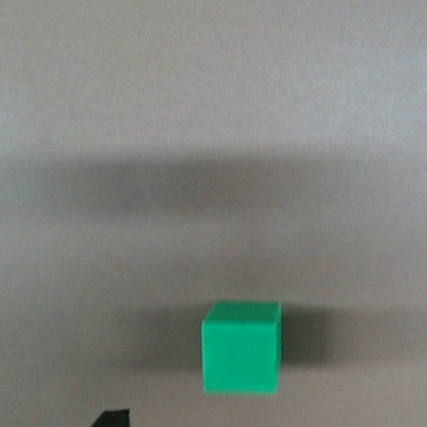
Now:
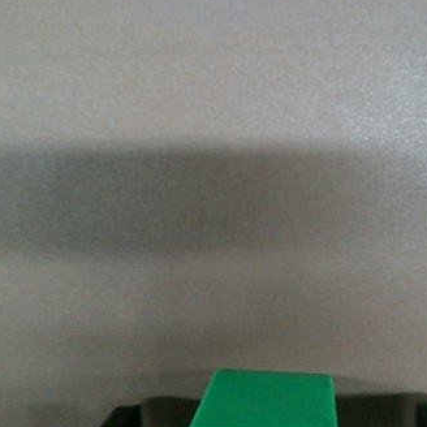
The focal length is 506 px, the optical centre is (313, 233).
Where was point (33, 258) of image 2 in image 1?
[119, 237]
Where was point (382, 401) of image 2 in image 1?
[309, 308]
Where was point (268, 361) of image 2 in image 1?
[247, 288]
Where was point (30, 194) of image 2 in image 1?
[116, 203]
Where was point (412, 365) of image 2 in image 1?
[324, 288]
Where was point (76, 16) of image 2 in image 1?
[137, 110]
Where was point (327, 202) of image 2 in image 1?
[273, 201]
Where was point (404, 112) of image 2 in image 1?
[311, 153]
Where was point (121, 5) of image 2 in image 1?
[161, 104]
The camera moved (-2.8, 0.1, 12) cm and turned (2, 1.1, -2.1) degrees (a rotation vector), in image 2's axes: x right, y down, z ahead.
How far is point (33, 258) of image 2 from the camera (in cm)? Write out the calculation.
Same point in image 1: (119, 237)
Lens distortion: small
Corrected for the turn = (119, 237) rotated by (-2, -1.1, 2.1) degrees = (107, 247)
Disparity in x = 107 − 33 = 74 px
Pixels from centre = 107 − 313 = -206 px
Depth = (focal length × move right − pixels from centre × move ahead) ÷ disparity = (506 × (-2.8) − (-206) × 12) ÷ 74 = (-1416.8 − (-2472)) ÷ 74 = 1055.2 ÷ 74 = 14.3 cm
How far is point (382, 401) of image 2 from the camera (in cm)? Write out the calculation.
Same point in image 1: (309, 308)
Lens distortion: small
Corrected for the turn = (309, 308) rotated by (-2, -1.1, 2.1) degrees = (296, 326)
Disparity in x = 296 − 382 = -86 px
Pixels from centre = 296 − 313 = -17 px
Depth = (focal length × move right − pixels from centre × move ahead) ÷ disparity = (506 × (-2.8) − (-17) × 12) ÷ (-86) = (-1416.8 − (-204)) ÷ (-86) = -1212.8 ÷ (-86) = 14.1 cm
